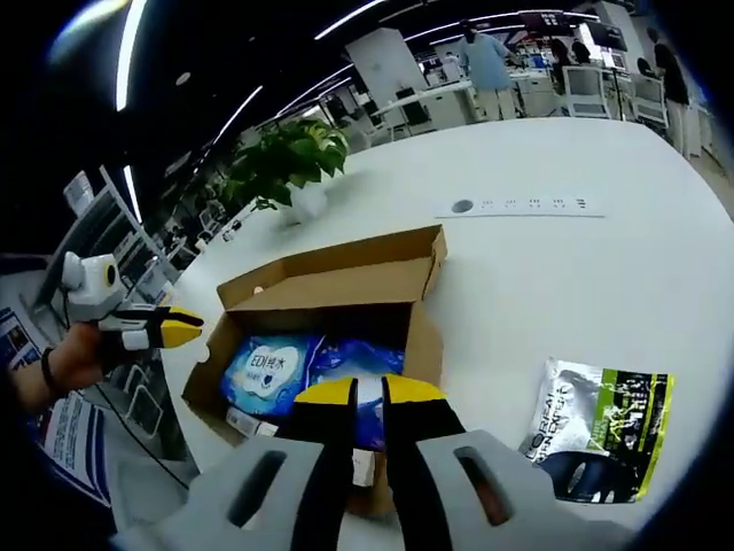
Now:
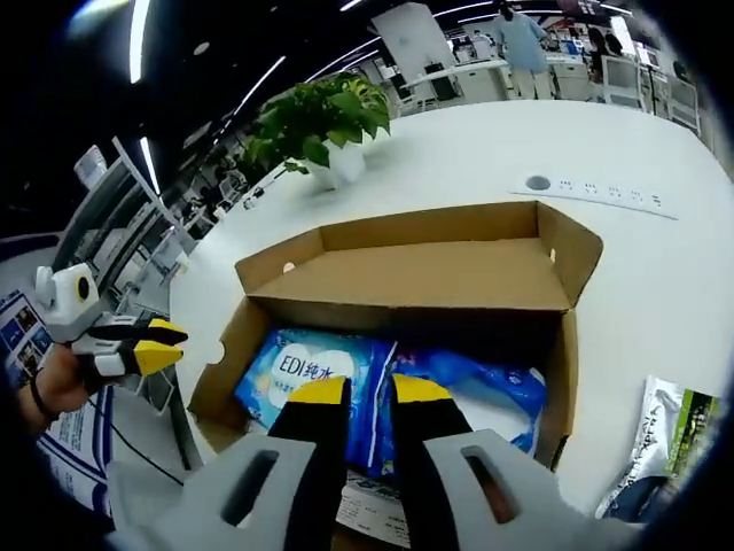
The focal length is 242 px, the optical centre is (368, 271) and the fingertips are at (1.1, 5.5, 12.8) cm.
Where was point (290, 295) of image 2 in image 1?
[255, 308]
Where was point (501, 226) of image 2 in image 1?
[407, 249]
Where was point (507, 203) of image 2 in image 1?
[416, 230]
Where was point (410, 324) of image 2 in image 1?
[331, 320]
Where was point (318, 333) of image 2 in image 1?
[277, 336]
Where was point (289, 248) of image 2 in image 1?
[258, 275]
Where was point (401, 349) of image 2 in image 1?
[330, 341]
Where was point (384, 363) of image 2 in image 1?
[314, 350]
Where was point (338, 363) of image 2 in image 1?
[288, 355]
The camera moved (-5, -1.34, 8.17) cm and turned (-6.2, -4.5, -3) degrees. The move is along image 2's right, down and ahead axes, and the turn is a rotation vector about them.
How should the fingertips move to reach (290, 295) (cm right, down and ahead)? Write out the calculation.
Same point in image 1: (255, 308)
Lens distortion: too large to triangulate
Estimated depth ≈ 21.1 cm
Right of the camera ≈ -7.0 cm
Down from the camera ≈ 2.2 cm
Offset = (right, down, depth) - fingertips = (-7.0, 2.2, 21.1) - (1.1, 5.5, 12.8) = (-8.1, -3.3, 8.3) cm
Would the fingertips close on that exact spot? no
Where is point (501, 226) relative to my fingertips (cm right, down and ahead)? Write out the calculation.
Same point in image 1: (407, 249)
Lens distortion: too large to triangulate
Estimated depth ≈ 22.1 cm
Right of the camera ≈ 13.8 cm
Down from the camera ≈ -4.6 cm
Offset = (right, down, depth) - fingertips = (13.8, -4.6, 22.1) - (1.1, 5.5, 12.8) = (12.7, -10.1, 9.3) cm
Would the fingertips close on that exact spot? no
